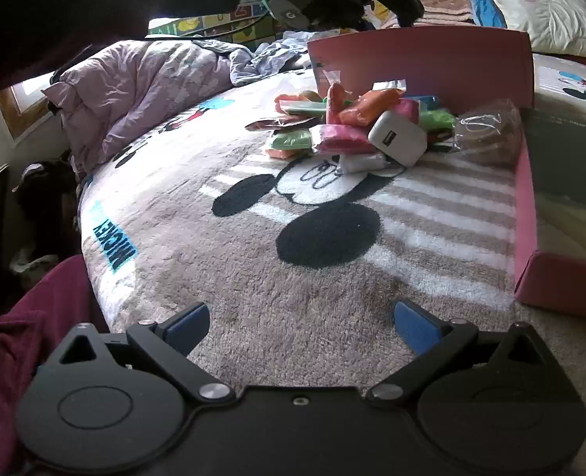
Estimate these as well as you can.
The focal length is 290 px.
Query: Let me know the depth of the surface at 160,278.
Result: 21 centimeters.
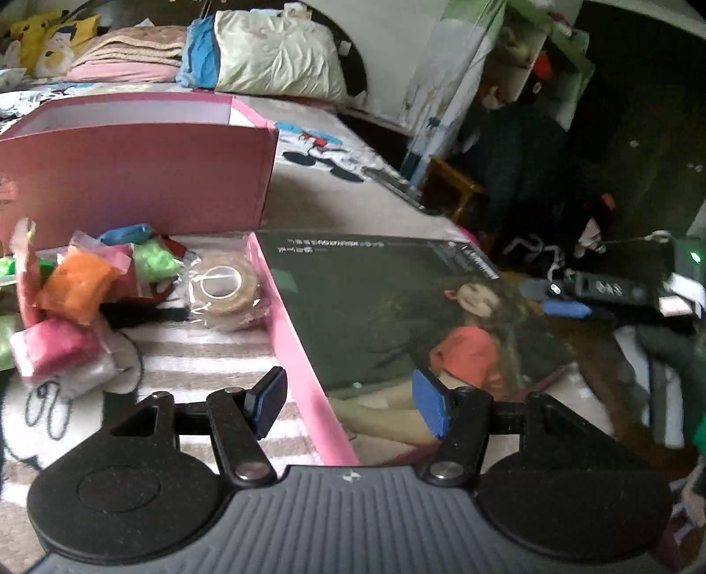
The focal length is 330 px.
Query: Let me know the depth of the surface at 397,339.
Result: 22 centimeters.
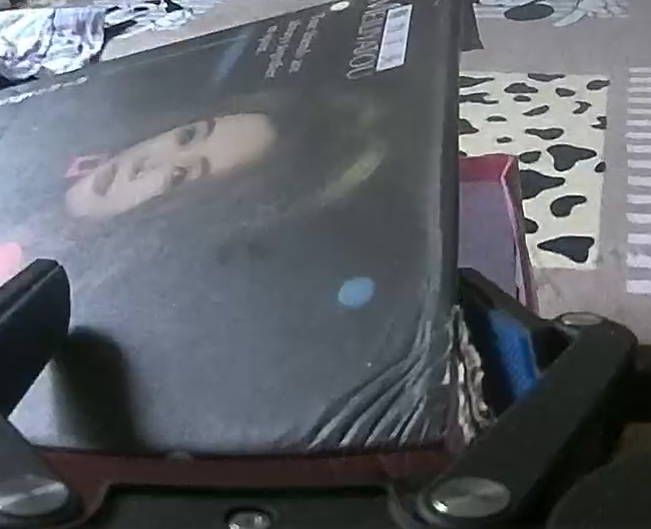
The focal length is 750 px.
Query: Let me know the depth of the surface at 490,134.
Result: 58 centimeters.
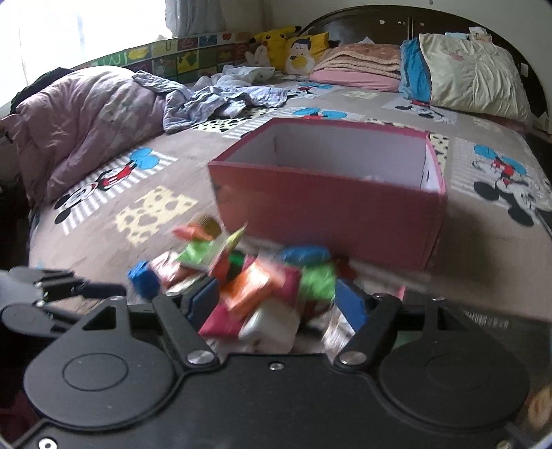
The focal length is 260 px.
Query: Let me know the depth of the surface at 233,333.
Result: 21 centimeters.
